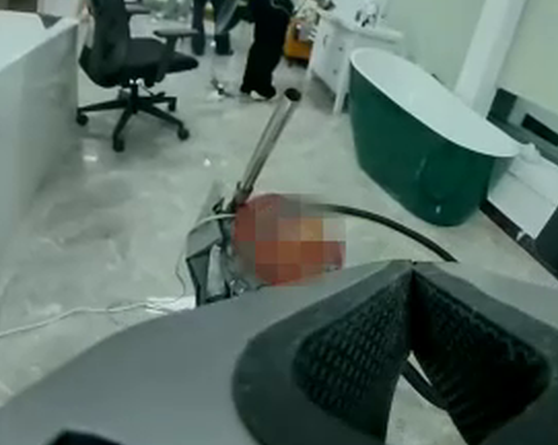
Query: Give a pixel on the thin wand, and its distance along the optical axis in feet. Write NOT_FOUND for anything that's not in the picture.
Result: (258, 149), 2 ft
Query: Determine whether the green bathtub or the spot at pixel (225, 112) is closer to the camera. Tell me briefly. Write NOT_FOUND for anything that's not in the picture.
Result: Going with the green bathtub.
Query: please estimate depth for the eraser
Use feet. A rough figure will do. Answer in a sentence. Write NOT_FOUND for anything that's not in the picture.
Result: NOT_FOUND
Query: Give the depth of the spot at pixel (491, 25) relative to the camera. Use feet. A rough figure will do. Answer in a sentence.
Result: It's roughly 4 ft from the lens.
Query: If I'm looking through this camera, how far away is the spot at pixel (266, 143) (feet)? A rough figure will do. Tell me briefly.
Result: 2 ft or so.
